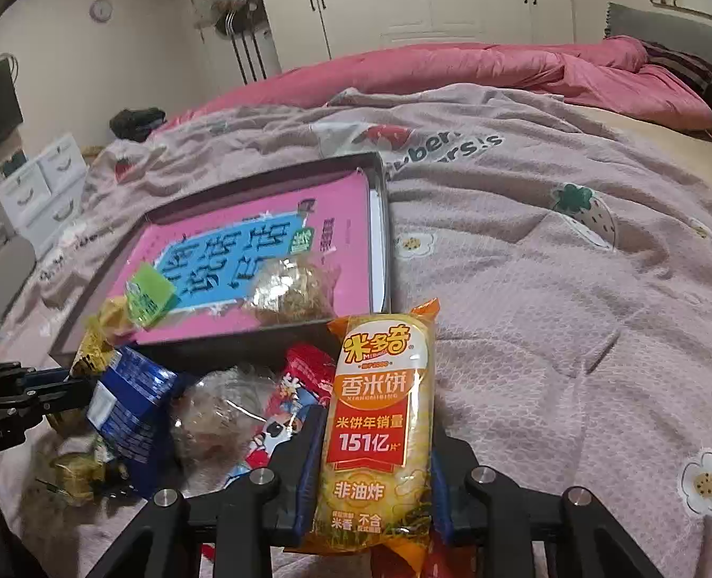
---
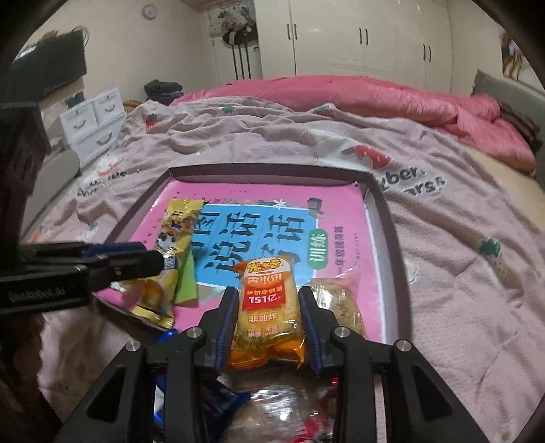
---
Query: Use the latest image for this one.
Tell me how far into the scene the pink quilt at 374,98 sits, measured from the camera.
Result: 0.495 m
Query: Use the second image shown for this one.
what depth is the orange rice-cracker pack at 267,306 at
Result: 0.115 m
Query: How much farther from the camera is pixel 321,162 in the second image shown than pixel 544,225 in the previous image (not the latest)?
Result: 0.096 m
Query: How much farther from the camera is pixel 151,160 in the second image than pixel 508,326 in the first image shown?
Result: 0.207 m
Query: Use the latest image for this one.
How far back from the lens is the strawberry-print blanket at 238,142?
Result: 0.366 m
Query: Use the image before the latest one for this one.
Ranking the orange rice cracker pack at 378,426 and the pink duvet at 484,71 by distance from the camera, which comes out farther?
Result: the pink duvet
